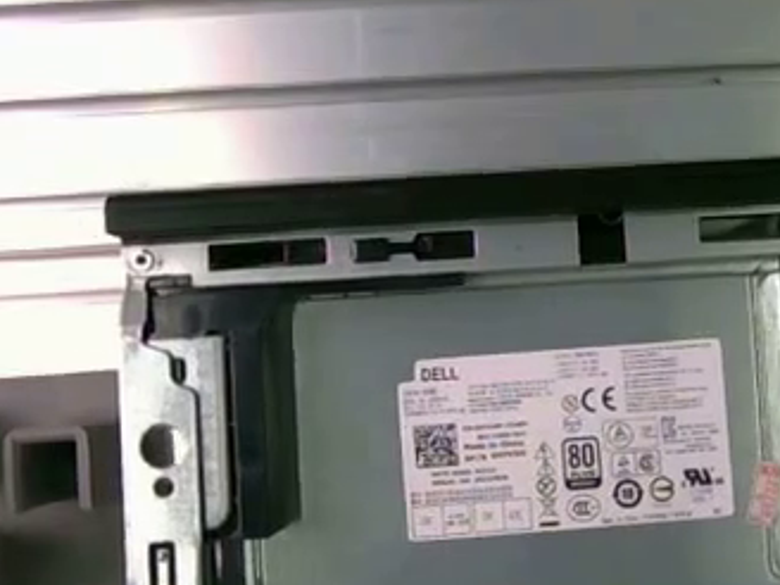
width (the white paper-looking sticker at [571, 441]):
1.7 inches
the white paper-looking sticker at [571, 441] real-world length:
3.0 inches
the white paper-looking sticker at [571, 441] camera depth:
8.7 inches
